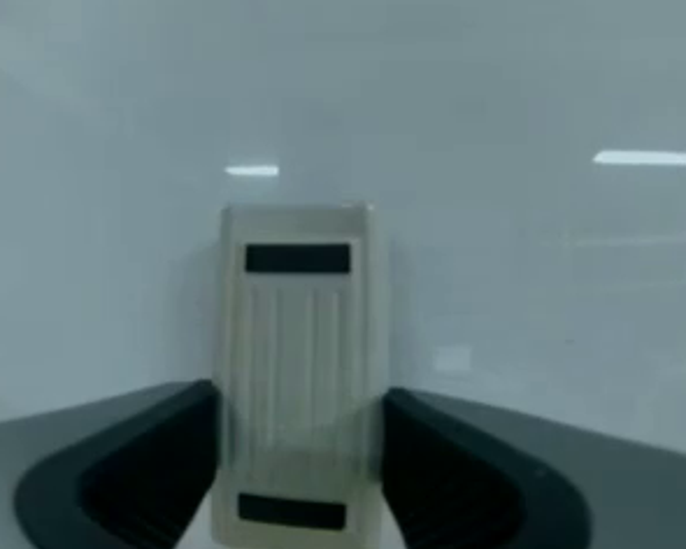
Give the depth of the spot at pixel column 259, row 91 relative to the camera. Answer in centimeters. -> Around 17.3 centimeters.
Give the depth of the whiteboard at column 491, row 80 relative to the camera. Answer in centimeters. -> Around 16.8 centimeters.
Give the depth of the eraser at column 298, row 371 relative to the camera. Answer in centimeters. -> Around 9.9 centimeters.
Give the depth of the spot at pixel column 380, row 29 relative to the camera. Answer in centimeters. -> Around 17.3 centimeters.
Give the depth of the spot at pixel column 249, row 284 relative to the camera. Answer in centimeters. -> Around 9.6 centimeters.
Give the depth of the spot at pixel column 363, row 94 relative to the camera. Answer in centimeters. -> Around 17.0 centimeters.
